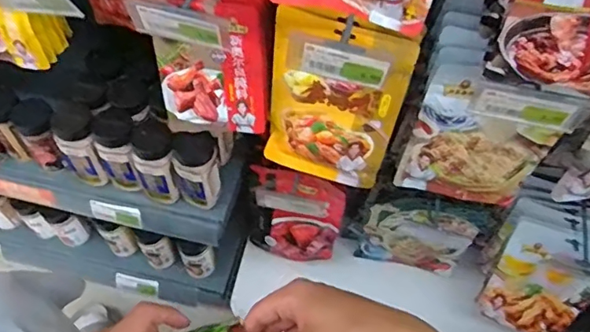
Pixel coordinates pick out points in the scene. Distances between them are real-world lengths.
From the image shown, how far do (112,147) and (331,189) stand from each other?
1.113ft

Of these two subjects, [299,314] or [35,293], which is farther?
[35,293]

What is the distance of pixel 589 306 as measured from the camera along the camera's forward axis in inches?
32.25

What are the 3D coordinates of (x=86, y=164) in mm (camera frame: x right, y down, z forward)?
(-313, -2, 774)

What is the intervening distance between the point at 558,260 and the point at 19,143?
83.3 centimetres

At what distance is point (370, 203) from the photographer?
85.1 cm

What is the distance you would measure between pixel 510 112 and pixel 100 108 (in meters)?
0.556

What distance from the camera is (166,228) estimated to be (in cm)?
83.0

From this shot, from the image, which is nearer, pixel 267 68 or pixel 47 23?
pixel 267 68

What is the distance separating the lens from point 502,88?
475 millimetres

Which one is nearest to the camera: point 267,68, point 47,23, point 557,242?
point 267,68

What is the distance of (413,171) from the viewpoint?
0.679 meters

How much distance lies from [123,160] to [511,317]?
2.204ft

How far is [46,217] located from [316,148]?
21.31 inches

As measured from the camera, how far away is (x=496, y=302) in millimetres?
856

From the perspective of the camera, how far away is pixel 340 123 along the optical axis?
0.627 meters

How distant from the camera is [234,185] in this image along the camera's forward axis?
83.4 centimetres

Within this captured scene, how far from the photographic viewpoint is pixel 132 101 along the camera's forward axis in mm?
759

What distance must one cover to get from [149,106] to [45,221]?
0.345 m

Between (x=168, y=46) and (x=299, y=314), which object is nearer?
(x=299, y=314)

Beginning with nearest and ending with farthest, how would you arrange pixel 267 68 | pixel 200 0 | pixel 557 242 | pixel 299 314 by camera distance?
pixel 299 314, pixel 200 0, pixel 267 68, pixel 557 242

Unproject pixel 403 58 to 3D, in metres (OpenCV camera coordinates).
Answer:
(0.115, -0.113, 0.543)

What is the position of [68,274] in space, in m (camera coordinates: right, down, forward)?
(-0.434, 0.209, 0.990)
